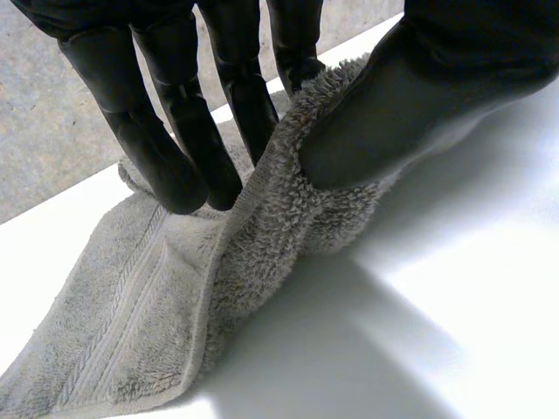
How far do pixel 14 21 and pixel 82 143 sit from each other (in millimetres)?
211

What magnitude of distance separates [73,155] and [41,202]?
10.9 centimetres

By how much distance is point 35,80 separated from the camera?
591 mm

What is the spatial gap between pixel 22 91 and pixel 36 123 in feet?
0.181

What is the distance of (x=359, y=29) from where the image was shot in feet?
2.769

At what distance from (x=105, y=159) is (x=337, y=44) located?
1.949 feet

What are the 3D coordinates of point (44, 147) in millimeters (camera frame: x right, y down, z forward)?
(-434, -119, 625)

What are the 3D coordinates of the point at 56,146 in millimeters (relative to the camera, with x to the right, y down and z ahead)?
(-417, -123, 633)

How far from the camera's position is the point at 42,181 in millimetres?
639

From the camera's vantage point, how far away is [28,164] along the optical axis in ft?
2.038

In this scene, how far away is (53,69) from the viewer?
59.8 cm

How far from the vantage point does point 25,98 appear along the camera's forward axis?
1.944 ft

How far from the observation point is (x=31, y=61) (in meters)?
0.582

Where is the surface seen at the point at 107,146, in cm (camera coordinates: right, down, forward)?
(-34.0, -13.1, 67.1)

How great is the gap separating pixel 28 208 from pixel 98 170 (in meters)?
0.141

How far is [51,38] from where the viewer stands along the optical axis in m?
0.585

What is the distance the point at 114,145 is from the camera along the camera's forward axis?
0.677 meters
